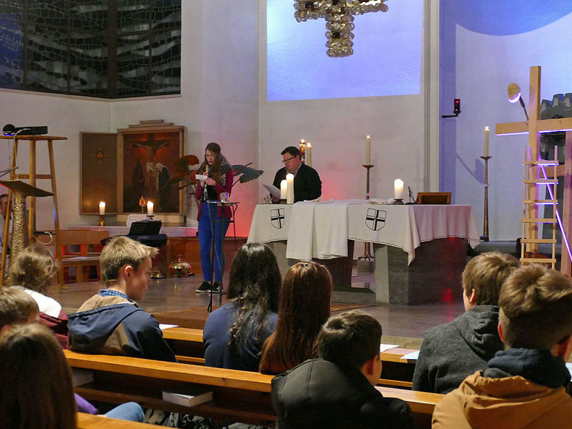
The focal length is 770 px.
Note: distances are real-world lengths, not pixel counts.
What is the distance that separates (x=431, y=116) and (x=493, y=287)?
895cm

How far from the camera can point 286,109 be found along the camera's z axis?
1243 cm

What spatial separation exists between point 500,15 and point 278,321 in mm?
9938

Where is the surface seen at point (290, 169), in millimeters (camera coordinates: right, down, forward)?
(44, -478, 8226)

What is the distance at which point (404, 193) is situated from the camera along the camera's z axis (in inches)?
453

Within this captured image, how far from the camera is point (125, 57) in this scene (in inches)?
497

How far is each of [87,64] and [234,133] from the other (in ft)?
8.82

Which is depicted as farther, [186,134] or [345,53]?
[186,134]

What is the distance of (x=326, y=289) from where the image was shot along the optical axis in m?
2.81

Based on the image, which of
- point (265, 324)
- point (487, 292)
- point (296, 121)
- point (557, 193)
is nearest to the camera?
point (487, 292)

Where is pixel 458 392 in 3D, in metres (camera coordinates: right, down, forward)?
(0.42, 0.43, 1.89)

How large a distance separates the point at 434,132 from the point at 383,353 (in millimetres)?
8350

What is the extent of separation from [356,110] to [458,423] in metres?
10.3

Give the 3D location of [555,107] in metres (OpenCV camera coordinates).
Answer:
(3.61, -1.44, 10.46)

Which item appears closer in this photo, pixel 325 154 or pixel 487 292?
pixel 487 292

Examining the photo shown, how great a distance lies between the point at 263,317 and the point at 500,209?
8868mm

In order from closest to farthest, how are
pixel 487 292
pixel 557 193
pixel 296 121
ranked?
pixel 487 292
pixel 557 193
pixel 296 121

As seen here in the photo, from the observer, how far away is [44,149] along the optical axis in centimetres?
1177

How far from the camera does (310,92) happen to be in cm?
1244

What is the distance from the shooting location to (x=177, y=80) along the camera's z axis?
12.2 m

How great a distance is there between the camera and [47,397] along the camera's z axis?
5.12 feet

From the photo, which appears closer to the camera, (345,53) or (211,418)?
(211,418)

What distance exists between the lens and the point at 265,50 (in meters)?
12.6
